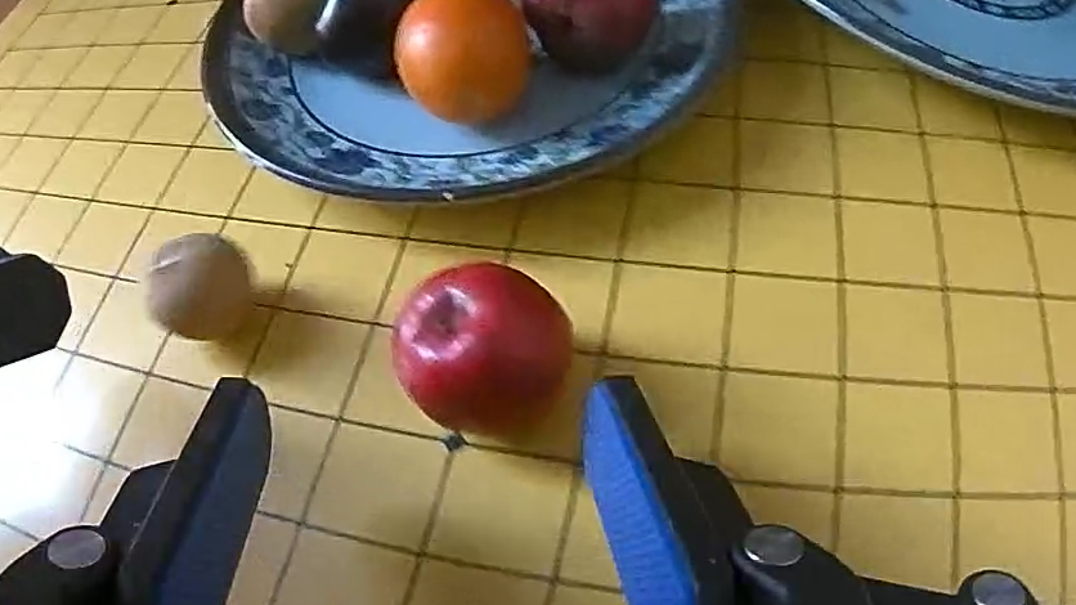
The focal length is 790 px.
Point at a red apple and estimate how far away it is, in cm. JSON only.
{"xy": [482, 346], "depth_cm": 12.2}
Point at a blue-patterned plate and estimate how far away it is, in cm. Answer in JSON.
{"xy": [332, 131], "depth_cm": 19.6}
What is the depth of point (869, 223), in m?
0.15
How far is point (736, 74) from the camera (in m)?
0.19
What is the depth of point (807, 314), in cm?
14.2
